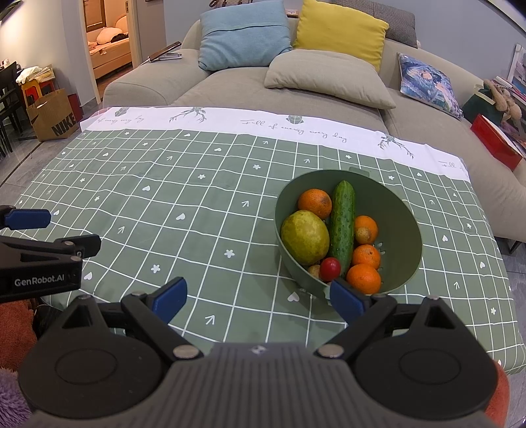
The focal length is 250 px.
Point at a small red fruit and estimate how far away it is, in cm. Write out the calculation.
Location: (329, 268)
Edge pixels: (319, 269), (340, 269)
Apparent size = 340 − 319 = 21 px
Physical size ≈ 2.5 cm
Distance from the camera = focal length × physical size ÷ apparent size = 250 × 2.5 ÷ 21 = 29.8 cm
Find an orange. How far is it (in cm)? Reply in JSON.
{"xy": [362, 277], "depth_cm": 27.1}
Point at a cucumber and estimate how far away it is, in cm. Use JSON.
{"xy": [342, 216], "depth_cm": 32.0}
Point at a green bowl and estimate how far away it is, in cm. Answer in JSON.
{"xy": [398, 241], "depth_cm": 31.0}
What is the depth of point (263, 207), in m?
0.399
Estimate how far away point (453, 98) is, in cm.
77.8
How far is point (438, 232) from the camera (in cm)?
37.5
